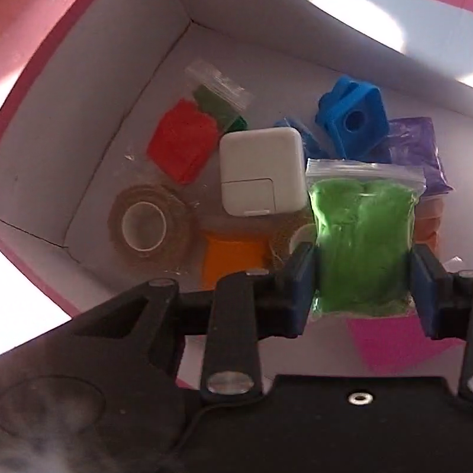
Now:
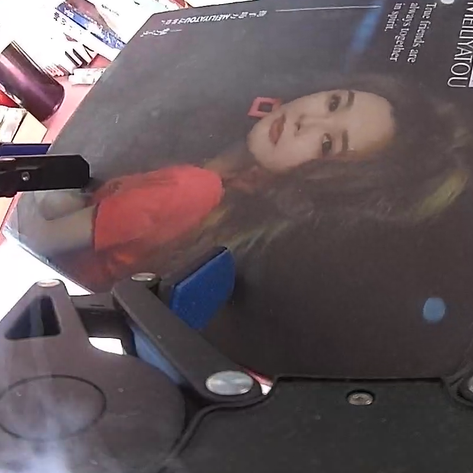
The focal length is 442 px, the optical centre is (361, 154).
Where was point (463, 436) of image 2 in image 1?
on the gripper
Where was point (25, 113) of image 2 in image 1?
out of view
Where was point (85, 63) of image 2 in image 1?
out of view
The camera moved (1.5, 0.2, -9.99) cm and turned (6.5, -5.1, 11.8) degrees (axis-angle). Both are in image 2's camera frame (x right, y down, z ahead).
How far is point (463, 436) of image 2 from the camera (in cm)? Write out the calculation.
In image 1: it moves with the camera, so can't triangulate
Estimated depth ~ 4.7 cm
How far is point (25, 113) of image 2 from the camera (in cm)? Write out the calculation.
In image 1: out of view, so can't triangulate
Estimated depth ~ 47.6 cm
